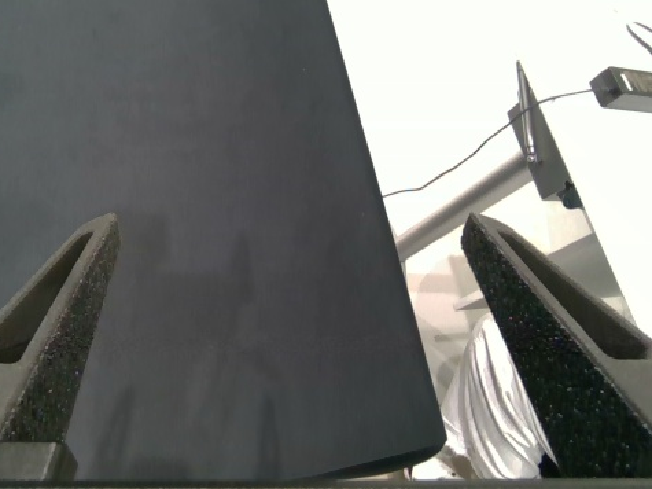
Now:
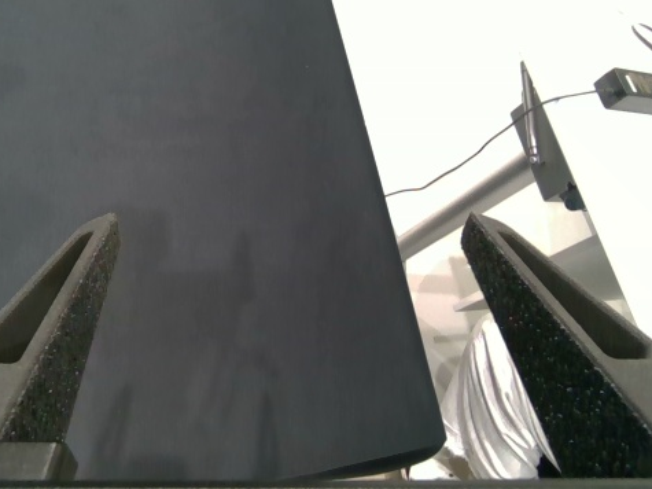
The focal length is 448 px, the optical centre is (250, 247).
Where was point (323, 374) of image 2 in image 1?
[323, 375]
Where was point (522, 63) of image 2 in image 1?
[518, 63]
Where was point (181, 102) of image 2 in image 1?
[179, 107]
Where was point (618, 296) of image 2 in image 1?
[616, 293]
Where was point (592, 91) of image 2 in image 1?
[588, 90]
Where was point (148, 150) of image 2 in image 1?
[147, 155]
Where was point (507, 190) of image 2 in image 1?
[505, 189]
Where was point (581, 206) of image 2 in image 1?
[578, 205]
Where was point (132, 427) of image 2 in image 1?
[134, 431]
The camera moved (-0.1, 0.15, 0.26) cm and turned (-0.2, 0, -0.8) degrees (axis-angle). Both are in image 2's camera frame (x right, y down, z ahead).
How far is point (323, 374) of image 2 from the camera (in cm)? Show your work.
Same point in image 1: (323, 375)
Lens distortion: small
Corrected for the turn = (323, 375) rotated by (0.2, 0, 0.8) degrees = (321, 374)
Parallax in x = 321 - 323 = -2 px, too small to triangulate
Depth by eye ≈ 37.3 cm
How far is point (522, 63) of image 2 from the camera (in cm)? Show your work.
Same point in image 1: (518, 63)
Lens distortion: small
Corrected for the turn = (518, 63) rotated by (0.2, 0, 0.8) degrees = (521, 65)
Parallax in y = 65 - 63 = 2 px, too small to triangulate
Depth by eye ≈ 69.8 cm
